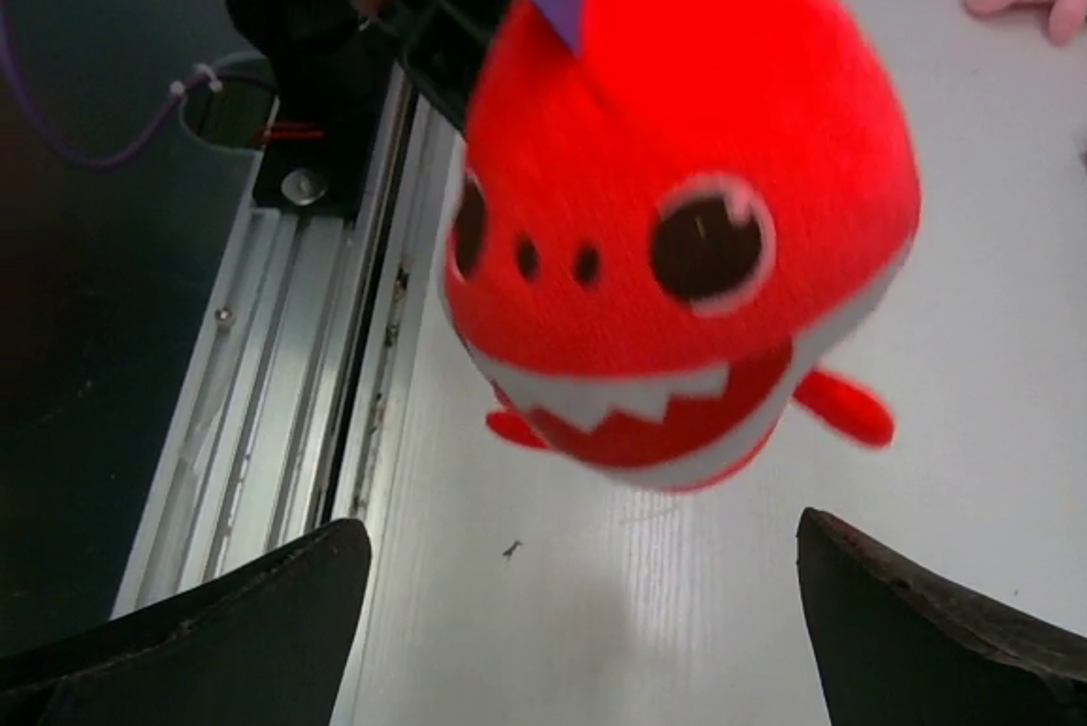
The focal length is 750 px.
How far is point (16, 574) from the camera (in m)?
0.38
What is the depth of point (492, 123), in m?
0.15
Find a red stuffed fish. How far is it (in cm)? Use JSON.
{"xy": [688, 210], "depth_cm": 13.8}
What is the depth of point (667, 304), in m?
0.14
